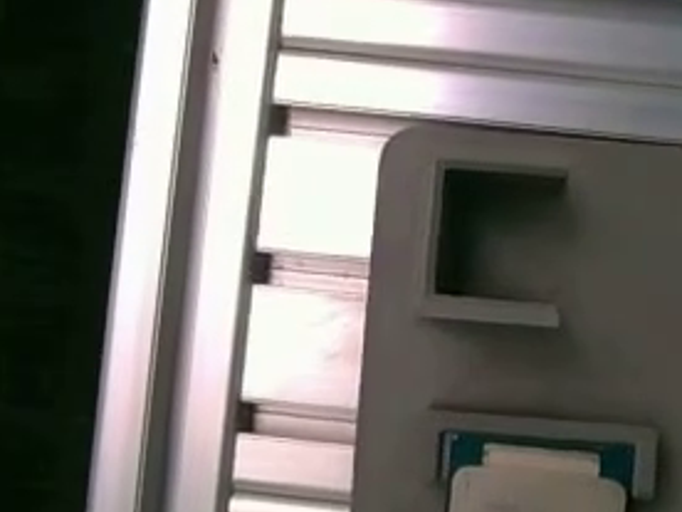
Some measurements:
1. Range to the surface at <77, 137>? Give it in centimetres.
115 centimetres
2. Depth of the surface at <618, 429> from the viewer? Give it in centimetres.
23 centimetres
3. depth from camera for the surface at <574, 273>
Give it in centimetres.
25 centimetres
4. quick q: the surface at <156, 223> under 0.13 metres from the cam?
no
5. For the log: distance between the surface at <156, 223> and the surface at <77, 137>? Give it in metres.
0.92 metres
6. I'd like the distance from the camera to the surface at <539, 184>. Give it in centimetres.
24 centimetres
